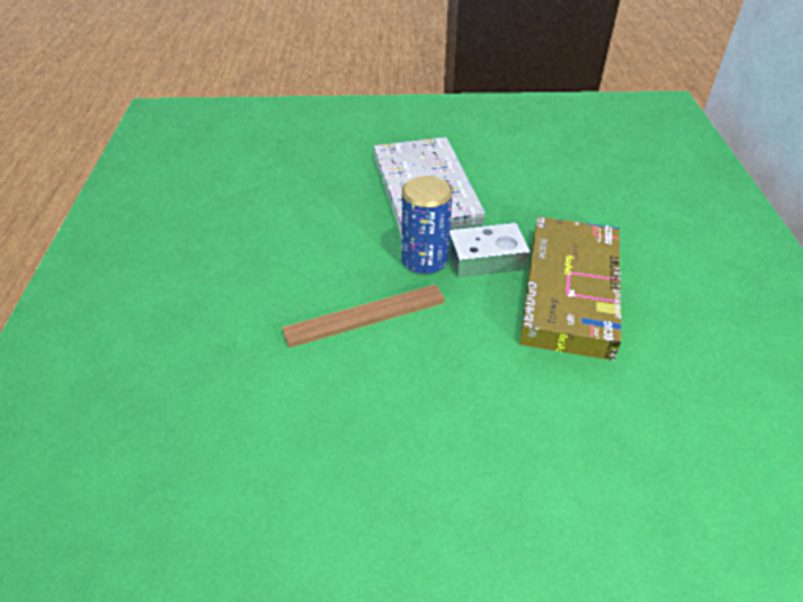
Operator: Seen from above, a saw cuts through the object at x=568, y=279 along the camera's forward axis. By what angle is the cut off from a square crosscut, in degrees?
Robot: 77
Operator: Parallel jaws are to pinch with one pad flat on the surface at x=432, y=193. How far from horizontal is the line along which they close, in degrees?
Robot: 89
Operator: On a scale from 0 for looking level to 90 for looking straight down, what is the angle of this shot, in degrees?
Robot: 45
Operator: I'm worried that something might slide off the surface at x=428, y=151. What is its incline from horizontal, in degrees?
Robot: 0
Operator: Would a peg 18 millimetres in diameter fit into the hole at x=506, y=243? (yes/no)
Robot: yes
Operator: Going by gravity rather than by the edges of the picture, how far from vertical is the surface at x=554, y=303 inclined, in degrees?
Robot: 90
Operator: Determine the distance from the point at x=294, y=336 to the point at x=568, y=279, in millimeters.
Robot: 355
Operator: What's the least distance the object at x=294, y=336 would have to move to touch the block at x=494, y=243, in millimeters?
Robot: 38
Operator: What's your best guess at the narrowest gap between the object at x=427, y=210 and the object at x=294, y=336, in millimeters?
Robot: 27
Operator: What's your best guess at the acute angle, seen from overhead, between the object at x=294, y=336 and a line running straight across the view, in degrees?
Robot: 22
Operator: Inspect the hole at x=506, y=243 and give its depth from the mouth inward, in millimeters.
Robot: 8
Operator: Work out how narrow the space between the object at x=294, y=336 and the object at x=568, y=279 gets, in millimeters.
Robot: 103
